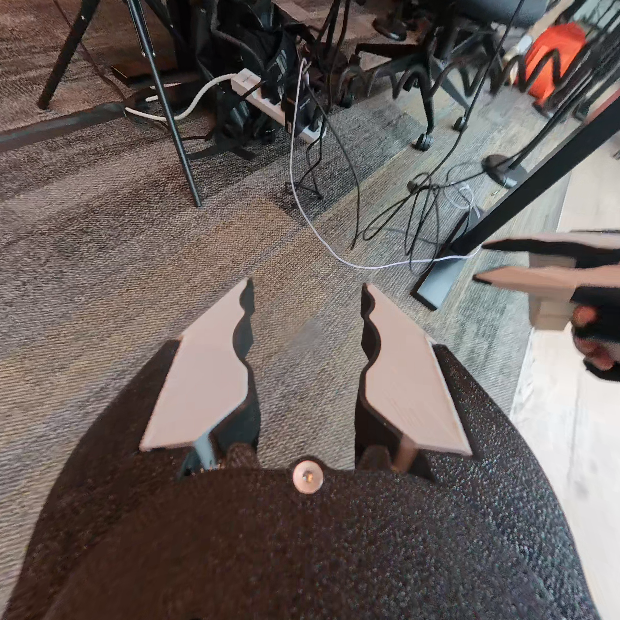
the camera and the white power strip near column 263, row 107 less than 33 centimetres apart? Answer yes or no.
no
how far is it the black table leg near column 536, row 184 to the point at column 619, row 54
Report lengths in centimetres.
26.6 centimetres
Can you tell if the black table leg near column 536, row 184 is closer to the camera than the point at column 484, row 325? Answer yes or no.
yes
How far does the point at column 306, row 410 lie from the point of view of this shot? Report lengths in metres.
0.547 metres
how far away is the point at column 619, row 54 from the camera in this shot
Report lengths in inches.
15.0 inches
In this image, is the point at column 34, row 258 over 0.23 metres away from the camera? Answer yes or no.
yes
